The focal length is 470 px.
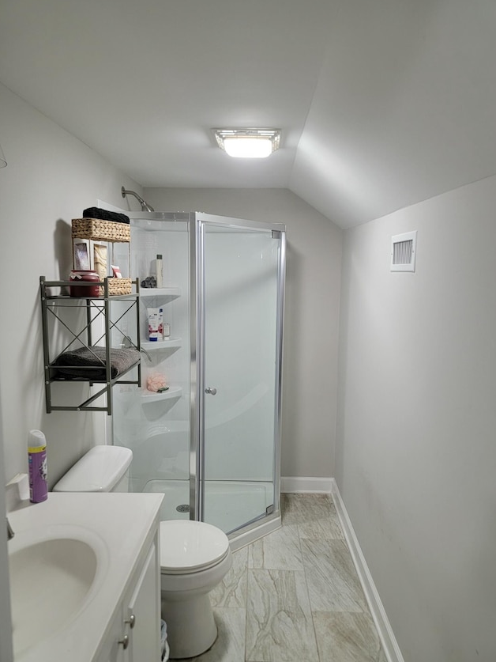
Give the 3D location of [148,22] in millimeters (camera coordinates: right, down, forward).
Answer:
(-239, -736, 1109)

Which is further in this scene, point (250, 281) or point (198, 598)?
point (250, 281)

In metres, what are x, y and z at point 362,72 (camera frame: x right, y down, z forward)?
(0.30, -0.68, 1.23)

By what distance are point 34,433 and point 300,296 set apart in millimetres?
2271

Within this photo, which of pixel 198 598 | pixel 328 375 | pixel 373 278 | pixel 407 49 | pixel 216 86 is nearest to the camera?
pixel 407 49

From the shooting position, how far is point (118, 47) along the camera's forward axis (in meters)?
1.23

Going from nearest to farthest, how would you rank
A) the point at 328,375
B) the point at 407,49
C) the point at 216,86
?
the point at 407,49 < the point at 216,86 < the point at 328,375

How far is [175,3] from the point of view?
40.4 inches

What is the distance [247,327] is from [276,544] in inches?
53.9

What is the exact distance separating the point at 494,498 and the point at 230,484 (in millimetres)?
1986

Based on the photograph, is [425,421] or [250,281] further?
[250,281]

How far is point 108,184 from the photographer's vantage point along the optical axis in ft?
8.29

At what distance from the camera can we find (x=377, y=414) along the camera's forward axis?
2.33 metres

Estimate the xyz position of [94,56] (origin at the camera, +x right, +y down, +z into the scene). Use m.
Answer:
(-0.43, -0.76, 1.29)

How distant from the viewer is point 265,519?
307 centimetres

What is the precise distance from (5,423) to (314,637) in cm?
171

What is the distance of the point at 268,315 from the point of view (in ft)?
9.81

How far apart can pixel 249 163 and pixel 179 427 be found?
1.51 meters

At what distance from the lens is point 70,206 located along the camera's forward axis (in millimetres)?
2012

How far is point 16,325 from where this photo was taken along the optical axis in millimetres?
1587

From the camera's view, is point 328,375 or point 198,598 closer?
point 198,598

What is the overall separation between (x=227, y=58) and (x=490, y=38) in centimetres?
72

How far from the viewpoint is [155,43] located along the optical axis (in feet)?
3.98
